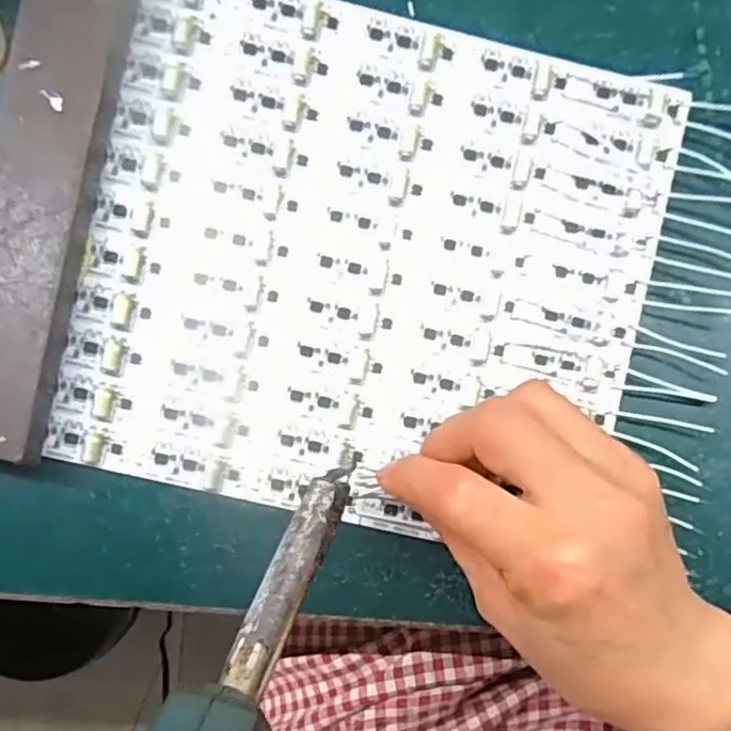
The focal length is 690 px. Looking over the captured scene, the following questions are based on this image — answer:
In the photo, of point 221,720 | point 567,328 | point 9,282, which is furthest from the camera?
point 567,328

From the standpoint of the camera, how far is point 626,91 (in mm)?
303

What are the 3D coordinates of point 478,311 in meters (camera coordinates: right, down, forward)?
(0.045, -0.018, 0.286)

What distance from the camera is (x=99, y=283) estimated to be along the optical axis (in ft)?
0.911

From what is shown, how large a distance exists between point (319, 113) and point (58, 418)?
156 millimetres

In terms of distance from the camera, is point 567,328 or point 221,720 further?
point 567,328

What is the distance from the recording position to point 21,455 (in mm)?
247

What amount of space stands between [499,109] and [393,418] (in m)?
0.129

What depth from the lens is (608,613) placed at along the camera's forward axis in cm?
19.4

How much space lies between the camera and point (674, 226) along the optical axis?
0.298 metres

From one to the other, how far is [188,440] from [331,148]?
5.00 inches

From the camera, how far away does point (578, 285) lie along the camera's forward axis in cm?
28.9

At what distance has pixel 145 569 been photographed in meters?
0.262

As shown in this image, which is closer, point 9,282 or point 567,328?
point 9,282

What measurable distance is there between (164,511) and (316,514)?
7.6cm

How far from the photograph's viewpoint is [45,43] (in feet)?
0.904

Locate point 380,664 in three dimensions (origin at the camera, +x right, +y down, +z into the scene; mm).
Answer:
(8, 152, 325)

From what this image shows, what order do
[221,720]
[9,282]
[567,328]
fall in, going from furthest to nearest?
[567,328] → [9,282] → [221,720]

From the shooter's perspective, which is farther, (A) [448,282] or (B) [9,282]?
(A) [448,282]

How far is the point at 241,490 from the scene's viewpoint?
26.7 centimetres

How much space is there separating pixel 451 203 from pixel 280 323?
8.4 centimetres

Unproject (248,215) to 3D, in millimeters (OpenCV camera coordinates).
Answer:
(-46, -54, 286)

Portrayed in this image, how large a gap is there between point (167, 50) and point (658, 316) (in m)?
0.220
